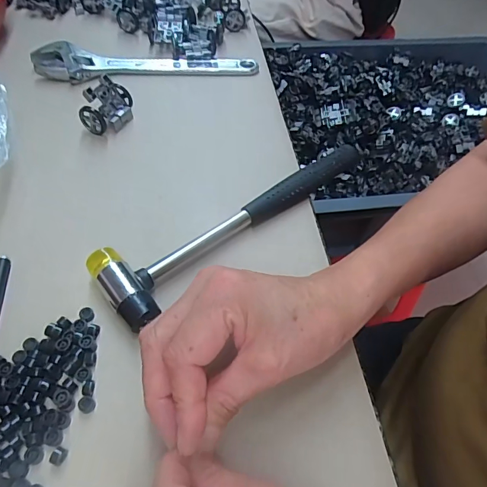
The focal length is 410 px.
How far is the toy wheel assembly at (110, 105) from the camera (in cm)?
38.6
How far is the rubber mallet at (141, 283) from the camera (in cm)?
32.6
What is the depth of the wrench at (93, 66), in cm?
45.5
